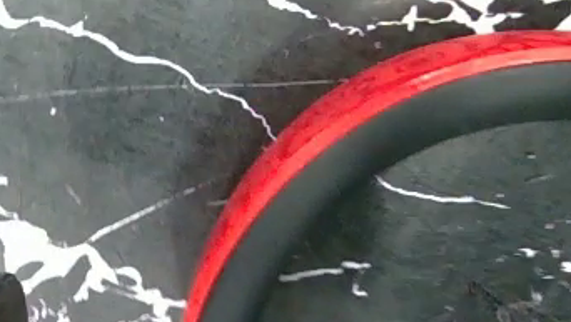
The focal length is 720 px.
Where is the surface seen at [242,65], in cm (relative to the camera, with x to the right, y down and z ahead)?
(-1.0, -2.2, 17.0)

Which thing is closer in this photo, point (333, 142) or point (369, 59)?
point (333, 142)

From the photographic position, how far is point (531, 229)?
194 mm

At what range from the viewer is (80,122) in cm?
17.1

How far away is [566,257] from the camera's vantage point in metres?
0.198

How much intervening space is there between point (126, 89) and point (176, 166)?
0.022 metres

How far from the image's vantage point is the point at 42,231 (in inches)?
7.09

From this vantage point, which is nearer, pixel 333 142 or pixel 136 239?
pixel 333 142

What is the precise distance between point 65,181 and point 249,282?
2.24 inches

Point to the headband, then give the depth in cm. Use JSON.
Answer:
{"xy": [426, 82], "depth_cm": 13.8}

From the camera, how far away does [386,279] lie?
0.195m

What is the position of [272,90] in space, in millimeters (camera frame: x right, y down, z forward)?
(-3, -16, 173)

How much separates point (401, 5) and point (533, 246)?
0.076 meters

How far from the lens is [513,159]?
0.186 meters

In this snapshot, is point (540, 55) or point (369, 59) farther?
point (369, 59)

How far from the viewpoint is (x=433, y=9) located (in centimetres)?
17.0

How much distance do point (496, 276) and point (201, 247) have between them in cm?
8.1

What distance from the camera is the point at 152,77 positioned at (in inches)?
6.66
